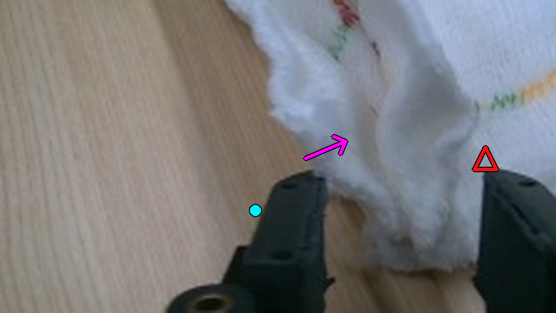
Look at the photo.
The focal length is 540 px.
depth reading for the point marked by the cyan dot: 13.2 centimetres.
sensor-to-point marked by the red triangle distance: 11.1 centimetres.
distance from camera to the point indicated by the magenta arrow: 10.2 centimetres.
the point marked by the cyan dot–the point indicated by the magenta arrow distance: 3.9 centimetres.
